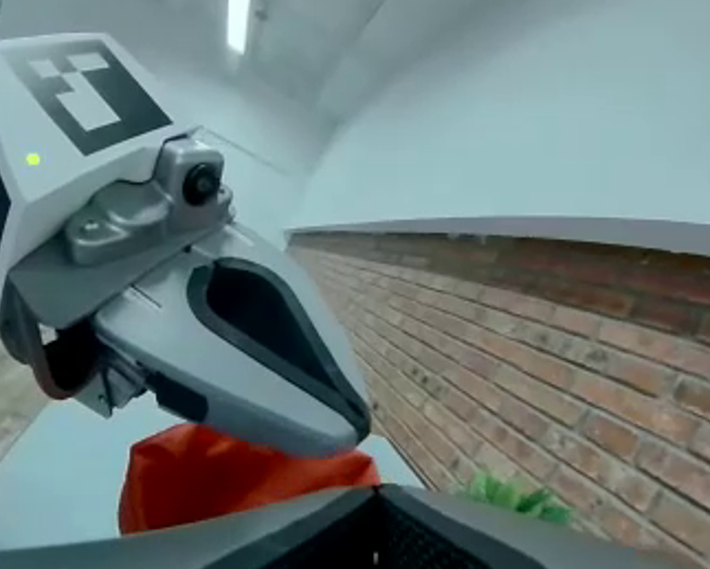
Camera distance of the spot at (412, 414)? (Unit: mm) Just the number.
911

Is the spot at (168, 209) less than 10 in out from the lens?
yes

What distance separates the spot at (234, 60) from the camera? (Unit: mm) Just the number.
3488

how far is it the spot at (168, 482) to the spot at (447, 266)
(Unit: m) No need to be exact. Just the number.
1.02

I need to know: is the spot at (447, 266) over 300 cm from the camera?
no

